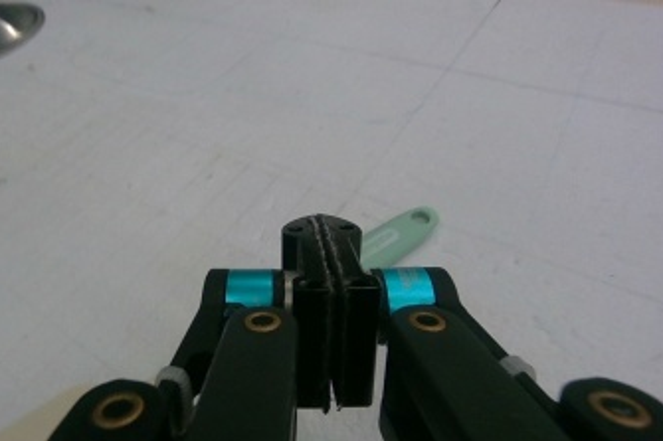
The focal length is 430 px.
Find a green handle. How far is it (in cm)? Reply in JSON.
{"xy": [398, 228], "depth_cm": 18.9}
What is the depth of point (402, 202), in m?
0.201
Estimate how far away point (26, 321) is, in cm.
18.2
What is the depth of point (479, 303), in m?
0.163
